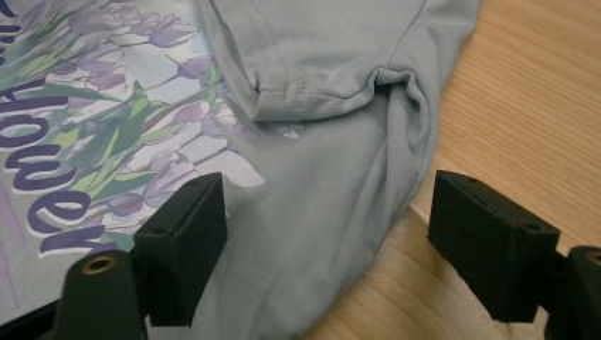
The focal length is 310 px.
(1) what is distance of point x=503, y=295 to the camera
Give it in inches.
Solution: approx. 2.6in
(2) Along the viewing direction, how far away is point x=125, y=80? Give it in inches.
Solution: approx. 5.5in
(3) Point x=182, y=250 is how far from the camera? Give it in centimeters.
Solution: approx. 6.4cm
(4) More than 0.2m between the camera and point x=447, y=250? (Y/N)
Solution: N
